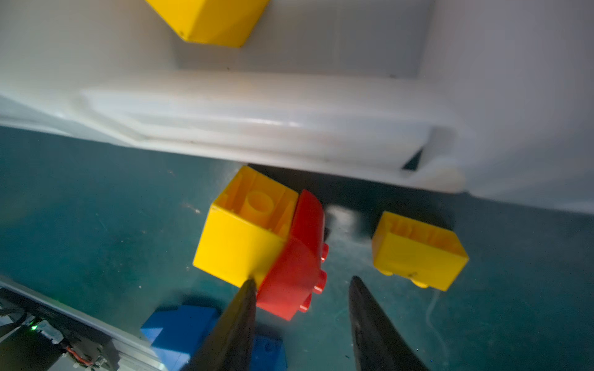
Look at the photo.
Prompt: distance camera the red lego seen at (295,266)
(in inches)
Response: Around 3.2in.

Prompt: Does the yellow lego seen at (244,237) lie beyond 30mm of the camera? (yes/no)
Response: Yes.

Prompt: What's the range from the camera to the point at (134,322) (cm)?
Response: Around 22.0cm.

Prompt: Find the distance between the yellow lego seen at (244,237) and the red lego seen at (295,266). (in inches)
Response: Around 0.9in.

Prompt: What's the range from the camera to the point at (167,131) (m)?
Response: Around 0.066m.

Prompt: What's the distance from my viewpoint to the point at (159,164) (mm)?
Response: Around 124mm.

